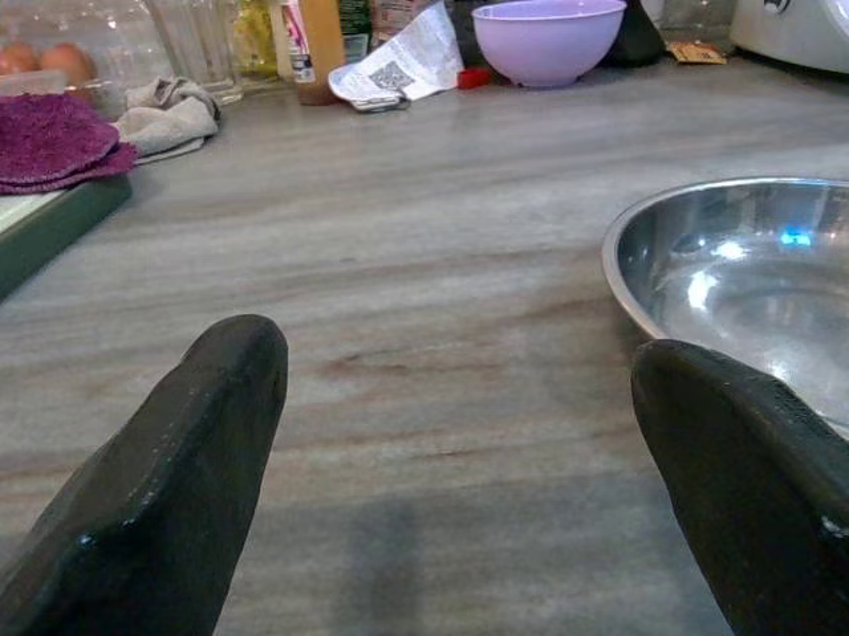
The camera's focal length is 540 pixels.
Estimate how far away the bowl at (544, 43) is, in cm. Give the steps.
Real size: about 11.8 cm
Opposite edges: (479, 43), (612, 43)
Size in the image = 612 - 479 = 133 px
Depth = focal length * real size / size in the image = 540 * 11.8 / 133 = 47.9 cm
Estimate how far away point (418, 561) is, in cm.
12.9
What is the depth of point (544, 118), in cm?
41.9
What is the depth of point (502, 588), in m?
0.12
